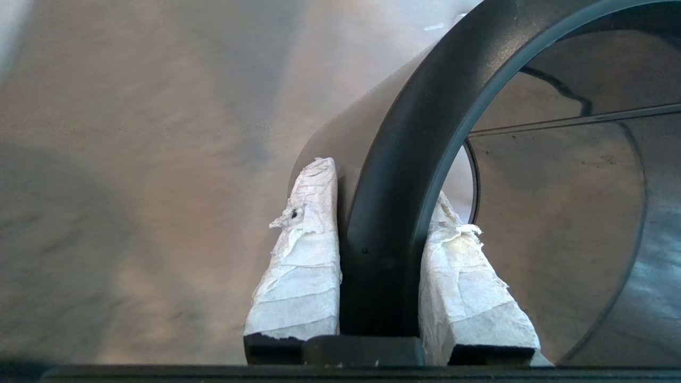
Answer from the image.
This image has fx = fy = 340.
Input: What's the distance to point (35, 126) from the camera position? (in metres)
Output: 0.459
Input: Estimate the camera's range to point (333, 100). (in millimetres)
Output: 793
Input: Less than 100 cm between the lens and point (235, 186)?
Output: Yep.
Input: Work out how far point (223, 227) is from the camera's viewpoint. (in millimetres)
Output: 622
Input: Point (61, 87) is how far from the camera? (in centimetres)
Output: 48.3
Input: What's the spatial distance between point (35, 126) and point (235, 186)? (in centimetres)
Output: 29.4
